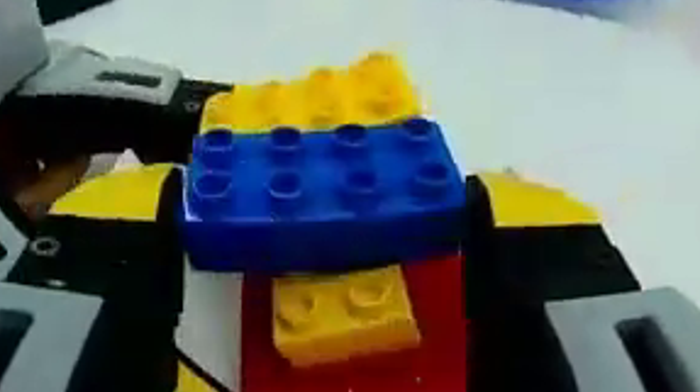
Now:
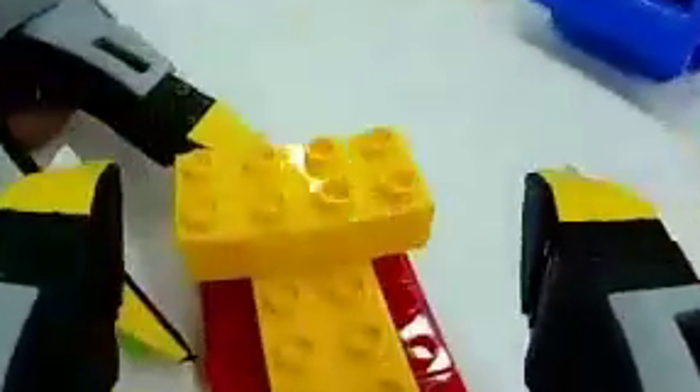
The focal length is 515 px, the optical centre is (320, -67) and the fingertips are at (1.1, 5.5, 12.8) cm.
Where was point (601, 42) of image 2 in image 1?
out of view
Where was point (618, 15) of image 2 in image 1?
out of view
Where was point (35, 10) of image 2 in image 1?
[26, 71]
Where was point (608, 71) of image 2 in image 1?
out of view
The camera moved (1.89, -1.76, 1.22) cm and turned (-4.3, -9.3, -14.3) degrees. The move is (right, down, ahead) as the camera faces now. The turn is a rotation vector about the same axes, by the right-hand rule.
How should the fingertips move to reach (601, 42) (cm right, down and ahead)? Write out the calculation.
In image 1: out of view, so can't triangulate
Estimated depth ≈ 25.4 cm
Right of the camera ≈ 15.8 cm
Down from the camera ≈ 6.1 cm
From the fingertips = (right, down, depth) - fingertips = (15.8, 6.1, 25.4) - (1.1, 5.5, 12.8) = (14.7, 0.6, 12.6) cm
Between the fingers? no
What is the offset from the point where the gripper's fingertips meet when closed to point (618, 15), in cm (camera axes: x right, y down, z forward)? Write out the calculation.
In image 1: out of view, so can't triangulate
Estimated depth ≈ 23.8 cm
Right of the camera ≈ 15.8 cm
Down from the camera ≈ 4.4 cm
From the fingertips = (right, down, depth) - fingertips = (15.8, 4.4, 23.8) - (1.1, 5.5, 12.8) = (14.7, -1.1, 11.0) cm
Between the fingers? no
